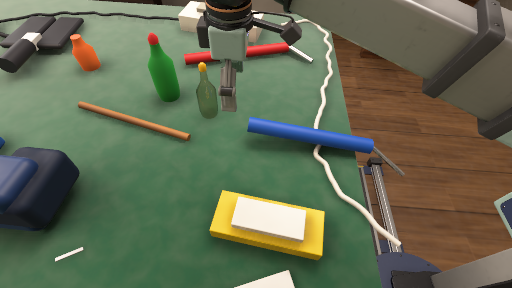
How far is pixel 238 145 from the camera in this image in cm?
67.4

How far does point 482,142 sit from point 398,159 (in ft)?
2.104

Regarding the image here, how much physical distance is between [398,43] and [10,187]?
2.020 ft

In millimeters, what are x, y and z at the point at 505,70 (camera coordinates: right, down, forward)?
(226, -67, 234)

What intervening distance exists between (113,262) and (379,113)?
185.4 centimetres

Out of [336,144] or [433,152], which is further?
[433,152]

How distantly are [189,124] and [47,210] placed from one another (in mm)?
356

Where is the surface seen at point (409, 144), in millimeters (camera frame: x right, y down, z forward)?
(1010, 3, 1700)

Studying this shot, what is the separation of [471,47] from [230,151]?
1.680 ft

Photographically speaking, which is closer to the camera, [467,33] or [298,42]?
[467,33]

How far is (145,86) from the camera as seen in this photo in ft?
2.625

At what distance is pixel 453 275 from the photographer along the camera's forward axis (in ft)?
2.860

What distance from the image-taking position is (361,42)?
282 mm

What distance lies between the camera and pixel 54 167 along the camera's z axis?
1.639ft

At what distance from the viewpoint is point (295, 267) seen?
50.0 cm

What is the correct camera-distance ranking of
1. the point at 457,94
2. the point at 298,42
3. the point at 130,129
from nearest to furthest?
the point at 457,94 < the point at 130,129 < the point at 298,42

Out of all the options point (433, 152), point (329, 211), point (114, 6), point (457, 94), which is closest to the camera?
point (457, 94)

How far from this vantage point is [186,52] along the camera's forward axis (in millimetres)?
915

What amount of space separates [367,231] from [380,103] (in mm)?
1622

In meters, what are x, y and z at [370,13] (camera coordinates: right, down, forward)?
(0.114, -0.130, 0.258)

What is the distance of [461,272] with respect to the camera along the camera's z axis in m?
0.840

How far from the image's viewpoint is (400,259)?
1.031 m

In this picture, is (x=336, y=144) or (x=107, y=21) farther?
(x=107, y=21)
